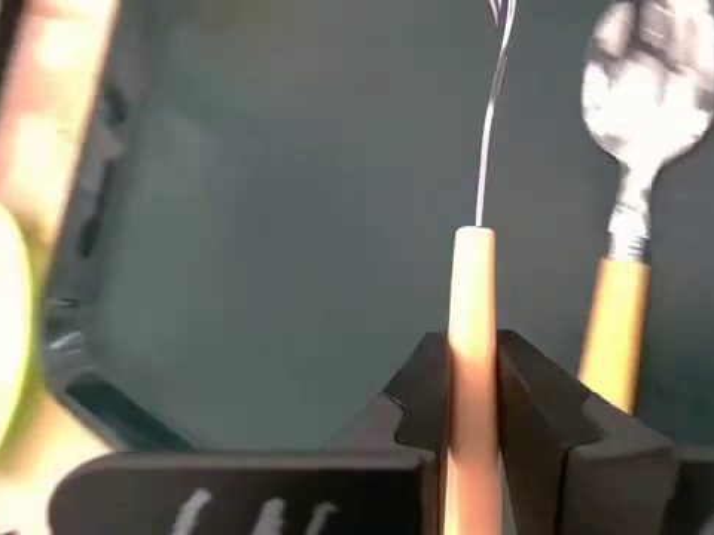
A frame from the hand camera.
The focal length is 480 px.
Direction in the image for moving the orange-handled fork at (476, 297) to the spoon at (646, 89)? Choose up or down.
[A] up
[B] down
-> A
In comparison with the orange-handled fork at (476, 297), is the spoon at (646, 89) positioned left or right in the photo?
[A] left
[B] right
-> B
If the orange-handled fork at (476, 297) is the reference, is the spoon at (646, 89) closer to the camera or farther away?
[A] closer
[B] farther
-> B
